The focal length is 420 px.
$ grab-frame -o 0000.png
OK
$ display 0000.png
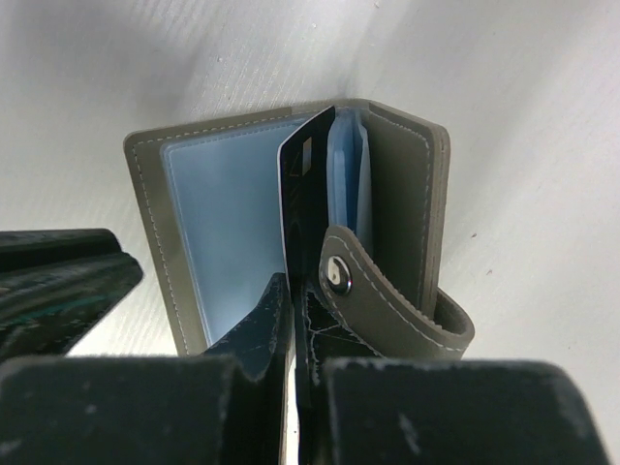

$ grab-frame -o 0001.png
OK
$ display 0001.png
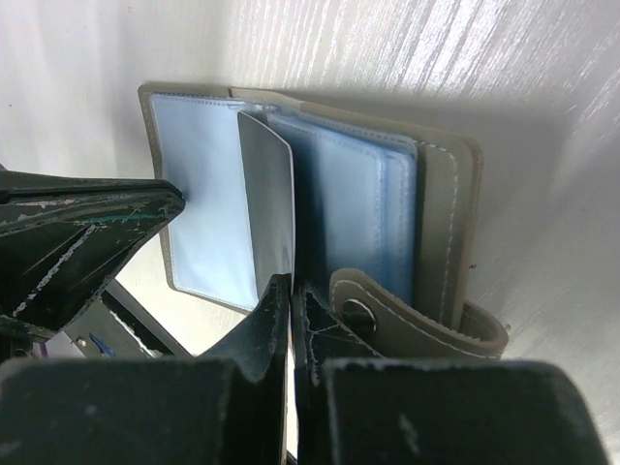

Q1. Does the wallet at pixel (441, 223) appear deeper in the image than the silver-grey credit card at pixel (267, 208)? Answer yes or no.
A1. No.

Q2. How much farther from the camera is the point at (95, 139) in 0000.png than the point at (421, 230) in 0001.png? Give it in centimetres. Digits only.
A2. 4

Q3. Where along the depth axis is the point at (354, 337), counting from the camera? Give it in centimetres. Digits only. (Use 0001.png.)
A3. 9

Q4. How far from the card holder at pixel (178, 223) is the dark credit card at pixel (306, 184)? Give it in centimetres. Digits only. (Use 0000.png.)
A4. 6

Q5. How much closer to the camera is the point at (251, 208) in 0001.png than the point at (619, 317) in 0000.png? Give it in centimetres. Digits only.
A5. 4

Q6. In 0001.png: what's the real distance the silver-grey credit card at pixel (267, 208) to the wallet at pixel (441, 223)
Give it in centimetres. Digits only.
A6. 7

